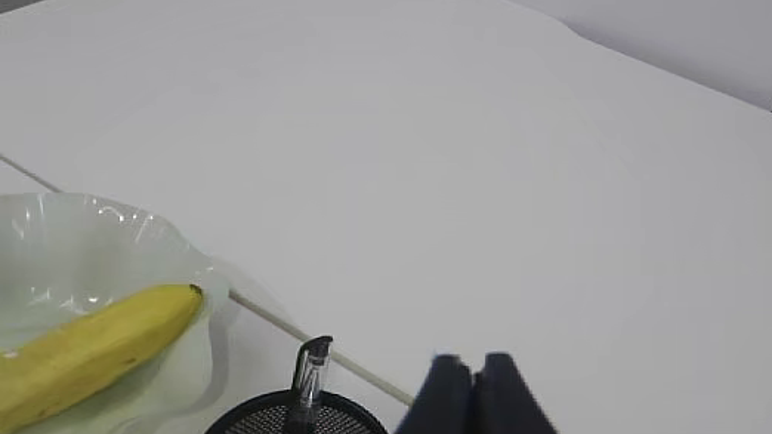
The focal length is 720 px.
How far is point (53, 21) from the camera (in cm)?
72.7
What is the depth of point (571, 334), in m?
0.517
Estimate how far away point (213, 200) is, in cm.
56.5
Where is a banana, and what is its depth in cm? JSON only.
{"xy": [82, 353], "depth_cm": 39.1}
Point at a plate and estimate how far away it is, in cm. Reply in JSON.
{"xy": [90, 230], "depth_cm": 46.0}
